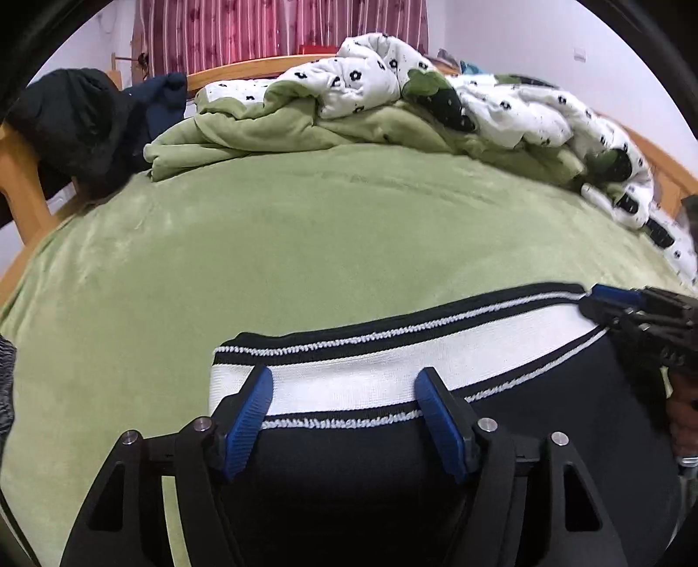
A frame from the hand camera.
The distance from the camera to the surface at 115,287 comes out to 211 mm.
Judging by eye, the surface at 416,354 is 112 mm from the camera.
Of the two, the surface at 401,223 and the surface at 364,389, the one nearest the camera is the surface at 364,389.
